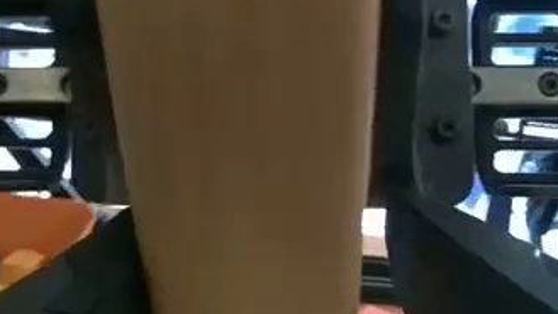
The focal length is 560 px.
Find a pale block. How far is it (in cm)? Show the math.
Pixel: (245, 128)
Edges: (121, 151), (372, 136)
Size in the image = sqrt((372 - 121)^2 + (151 - 136)^2) = 251 px
Real size: about 3.3 cm
Distance = focal length * real size / size in the image = 560 * 3.3 / 251 = 7.4 cm
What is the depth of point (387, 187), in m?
0.096
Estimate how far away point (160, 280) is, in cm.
8.2
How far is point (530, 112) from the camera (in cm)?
13.7
